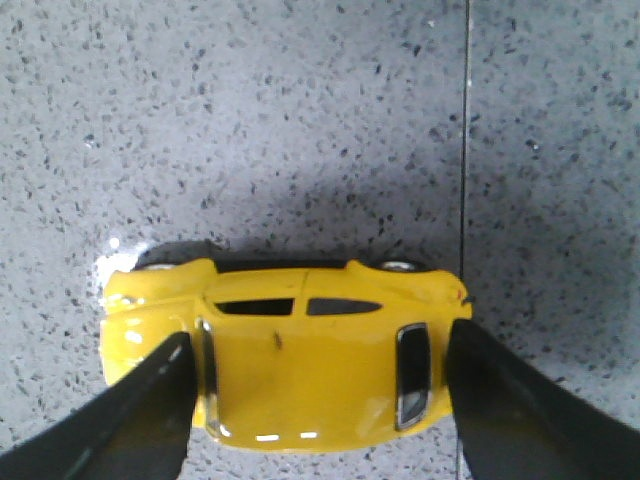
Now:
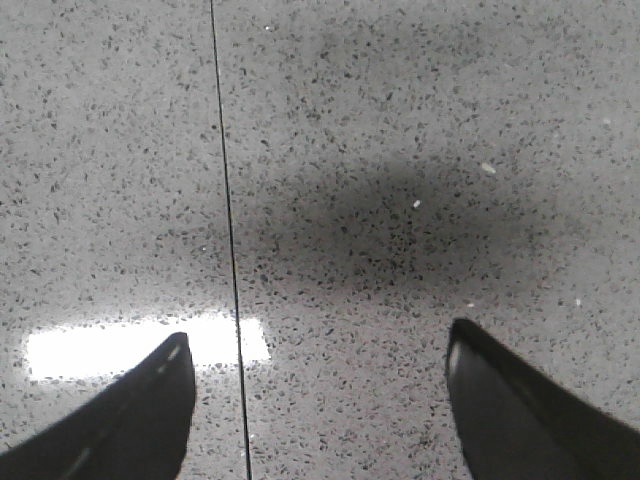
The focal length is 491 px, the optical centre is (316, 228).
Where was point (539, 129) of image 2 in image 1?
out of view
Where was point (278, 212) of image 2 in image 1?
[542, 257]
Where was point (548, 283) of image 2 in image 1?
out of view
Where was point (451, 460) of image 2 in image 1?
out of view
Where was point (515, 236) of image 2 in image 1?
out of view
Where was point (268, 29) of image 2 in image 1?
out of view
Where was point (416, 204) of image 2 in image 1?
out of view
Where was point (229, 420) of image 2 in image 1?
out of view
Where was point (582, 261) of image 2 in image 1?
out of view
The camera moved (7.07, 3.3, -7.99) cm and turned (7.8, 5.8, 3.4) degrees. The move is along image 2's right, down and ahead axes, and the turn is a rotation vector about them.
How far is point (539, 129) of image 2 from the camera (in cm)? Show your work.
In image 1: out of view, so can't triangulate
Depth ≈ 23.8 cm
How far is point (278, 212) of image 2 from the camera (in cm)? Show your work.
In image 1: (542, 257)
Lens distortion: small
Corrected for the turn = (542, 257) rotated by (-7.8, -5.8, -3.4) degrees = (490, 311)
Parallax in x = 490 - 278 = 212 px
Pixels from centre = 490 - 316 = 174 px
Depth = (focal length × move right - pixels from centre × move ahead) / parallax = (491 × 7.07 - 174 × (-7.99)) / 212 = (3471.37 - (-1390.26)) / 212 = 4861.63 / 212 = 22.9 cm
